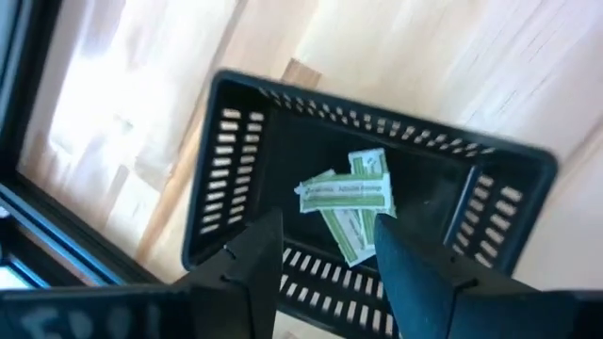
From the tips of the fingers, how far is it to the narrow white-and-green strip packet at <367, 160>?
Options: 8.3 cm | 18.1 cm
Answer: 8.3 cm
